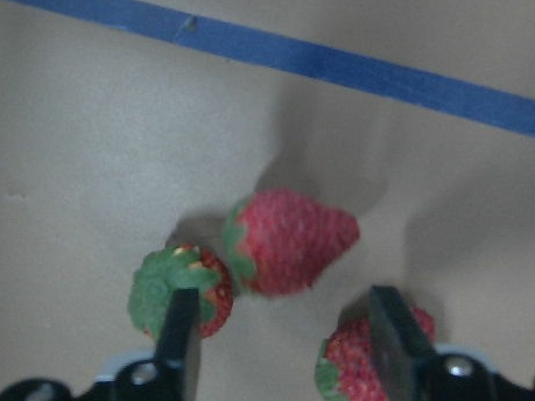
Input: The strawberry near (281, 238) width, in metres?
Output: about 0.041 m
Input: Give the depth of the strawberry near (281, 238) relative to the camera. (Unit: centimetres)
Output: about 15.6 cm
